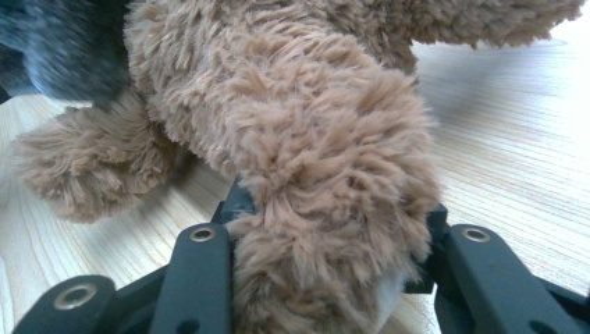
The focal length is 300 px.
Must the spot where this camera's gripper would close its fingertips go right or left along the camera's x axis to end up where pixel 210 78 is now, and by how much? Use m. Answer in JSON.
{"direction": "left", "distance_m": 0.033}

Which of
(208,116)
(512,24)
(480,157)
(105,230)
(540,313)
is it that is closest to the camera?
(540,313)

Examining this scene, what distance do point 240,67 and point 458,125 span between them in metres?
0.121

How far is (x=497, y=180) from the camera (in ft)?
0.417

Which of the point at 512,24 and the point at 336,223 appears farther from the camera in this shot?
the point at 512,24

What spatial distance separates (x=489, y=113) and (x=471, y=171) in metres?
0.039

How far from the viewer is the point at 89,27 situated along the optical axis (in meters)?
0.141

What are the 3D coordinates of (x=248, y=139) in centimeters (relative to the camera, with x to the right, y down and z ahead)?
(-1.1, -0.6, 7.3)

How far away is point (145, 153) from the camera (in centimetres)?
15.7

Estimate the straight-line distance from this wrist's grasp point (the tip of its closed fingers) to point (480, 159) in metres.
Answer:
0.080

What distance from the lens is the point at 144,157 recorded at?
0.157 m

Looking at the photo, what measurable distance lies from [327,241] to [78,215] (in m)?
0.127

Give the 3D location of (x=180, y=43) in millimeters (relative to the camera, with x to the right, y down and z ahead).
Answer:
(-36, -39, 96)

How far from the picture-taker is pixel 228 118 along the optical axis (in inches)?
3.04

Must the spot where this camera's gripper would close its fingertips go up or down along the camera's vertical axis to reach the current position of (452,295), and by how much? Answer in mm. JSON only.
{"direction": "down", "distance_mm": 23}

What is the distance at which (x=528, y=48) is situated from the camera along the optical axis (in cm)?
17.4

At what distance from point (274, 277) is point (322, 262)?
10 mm

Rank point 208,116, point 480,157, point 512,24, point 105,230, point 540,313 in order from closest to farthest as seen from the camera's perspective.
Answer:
point 540,313 < point 208,116 < point 512,24 < point 480,157 < point 105,230

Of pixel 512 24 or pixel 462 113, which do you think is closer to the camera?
pixel 512 24

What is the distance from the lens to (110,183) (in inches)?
5.49

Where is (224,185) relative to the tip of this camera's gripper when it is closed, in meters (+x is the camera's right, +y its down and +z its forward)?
(-0.050, 0.005, 0.066)

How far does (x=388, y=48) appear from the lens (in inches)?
4.79

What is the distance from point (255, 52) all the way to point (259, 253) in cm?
5.3

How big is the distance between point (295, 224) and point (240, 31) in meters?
0.057

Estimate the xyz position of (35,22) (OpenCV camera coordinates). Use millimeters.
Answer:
(-117, -65, 136)

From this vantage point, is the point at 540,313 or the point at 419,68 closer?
the point at 540,313

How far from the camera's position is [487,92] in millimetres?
161
